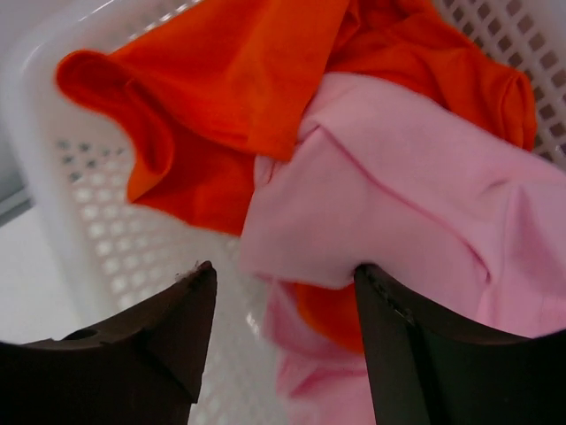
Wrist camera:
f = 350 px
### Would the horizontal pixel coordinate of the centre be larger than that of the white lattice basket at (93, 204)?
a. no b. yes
b. yes

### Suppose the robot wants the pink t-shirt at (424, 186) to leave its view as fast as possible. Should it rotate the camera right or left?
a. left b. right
a. left

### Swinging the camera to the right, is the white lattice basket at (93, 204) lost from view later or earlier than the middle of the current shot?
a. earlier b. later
a. earlier

